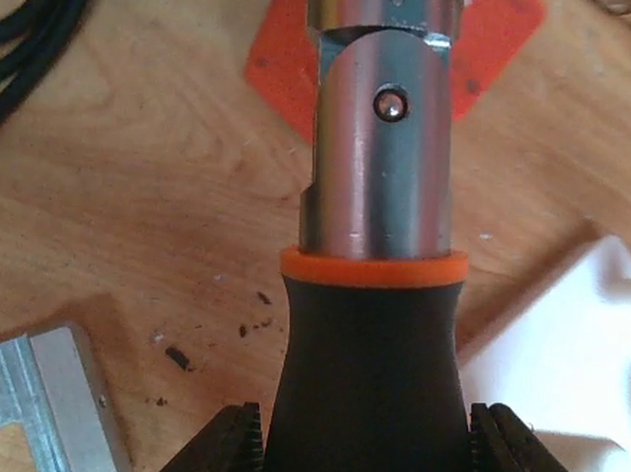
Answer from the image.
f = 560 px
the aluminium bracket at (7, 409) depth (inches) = 5.6
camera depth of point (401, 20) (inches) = 3.0
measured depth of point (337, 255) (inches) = 3.1
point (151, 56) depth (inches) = 7.3
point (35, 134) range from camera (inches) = 6.7
